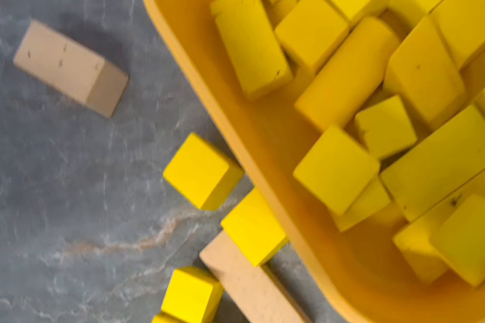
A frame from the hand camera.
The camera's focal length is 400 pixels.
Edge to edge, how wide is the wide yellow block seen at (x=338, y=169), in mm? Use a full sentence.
The wide yellow block seen at (x=338, y=169) has a width of 29 mm.
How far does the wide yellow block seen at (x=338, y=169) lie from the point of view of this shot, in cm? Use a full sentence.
The camera is separated from the wide yellow block seen at (x=338, y=169) by 18.2 cm.
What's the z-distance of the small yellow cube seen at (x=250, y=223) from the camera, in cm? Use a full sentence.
The small yellow cube seen at (x=250, y=223) appears at a camera distance of 22.3 cm.
